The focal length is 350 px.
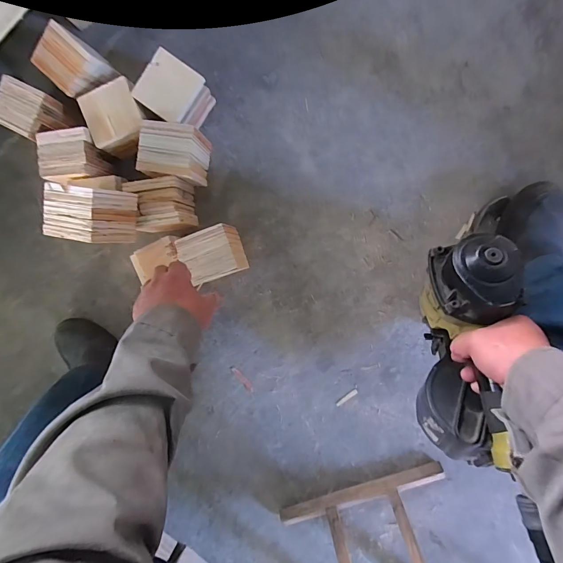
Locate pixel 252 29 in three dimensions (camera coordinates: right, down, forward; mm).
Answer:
(-53, -459, 639)

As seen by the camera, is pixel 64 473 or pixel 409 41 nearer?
pixel 64 473

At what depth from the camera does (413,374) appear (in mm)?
631

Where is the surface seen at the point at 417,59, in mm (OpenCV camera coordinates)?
(235, -383, 604)

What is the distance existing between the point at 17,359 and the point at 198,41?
76.4cm

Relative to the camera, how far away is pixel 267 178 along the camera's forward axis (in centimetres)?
65.5

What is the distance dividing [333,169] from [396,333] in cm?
31.8

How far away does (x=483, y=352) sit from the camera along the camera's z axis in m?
0.371

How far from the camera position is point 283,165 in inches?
25.59

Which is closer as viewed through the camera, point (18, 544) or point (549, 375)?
point (18, 544)

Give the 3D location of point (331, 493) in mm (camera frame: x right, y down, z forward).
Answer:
(95, 399, 659)

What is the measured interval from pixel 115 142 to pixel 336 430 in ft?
2.153

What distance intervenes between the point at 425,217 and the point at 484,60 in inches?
10.91

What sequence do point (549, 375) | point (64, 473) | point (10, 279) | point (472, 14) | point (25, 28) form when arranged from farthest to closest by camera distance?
1. point (10, 279)
2. point (25, 28)
3. point (472, 14)
4. point (549, 375)
5. point (64, 473)

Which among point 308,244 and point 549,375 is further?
point 308,244

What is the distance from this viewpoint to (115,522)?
0.229 meters

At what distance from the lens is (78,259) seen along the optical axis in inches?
28.39

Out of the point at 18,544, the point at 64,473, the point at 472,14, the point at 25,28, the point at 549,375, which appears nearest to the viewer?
the point at 18,544

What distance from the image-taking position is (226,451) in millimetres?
685

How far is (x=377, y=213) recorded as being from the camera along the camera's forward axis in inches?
24.61

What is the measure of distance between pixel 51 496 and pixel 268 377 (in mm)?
454

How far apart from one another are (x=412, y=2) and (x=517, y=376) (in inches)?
24.77

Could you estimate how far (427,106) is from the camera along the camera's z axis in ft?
1.985
